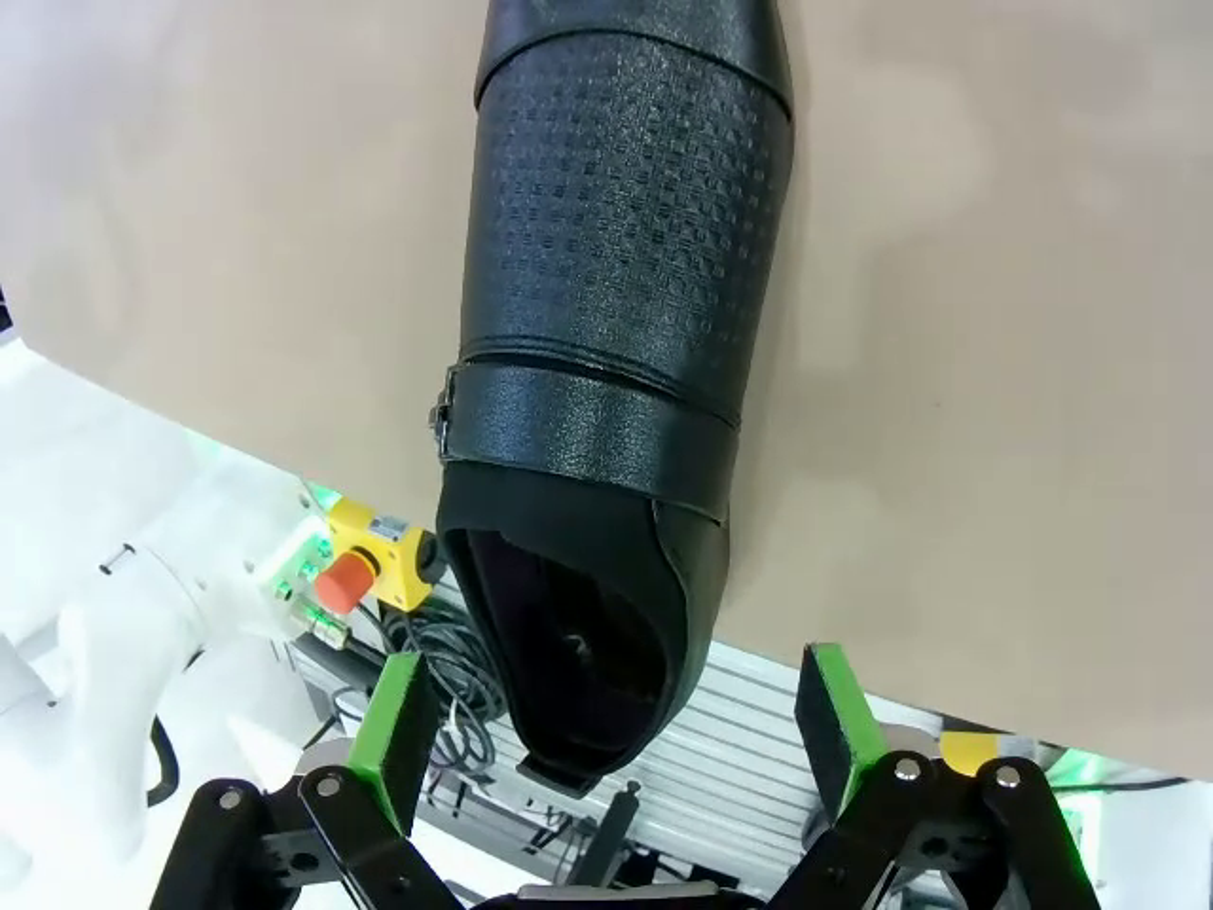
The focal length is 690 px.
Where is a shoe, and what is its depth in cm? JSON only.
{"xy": [607, 321], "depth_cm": 13.9}
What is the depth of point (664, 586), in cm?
14.9
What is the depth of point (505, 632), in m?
0.190
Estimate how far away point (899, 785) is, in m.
0.089
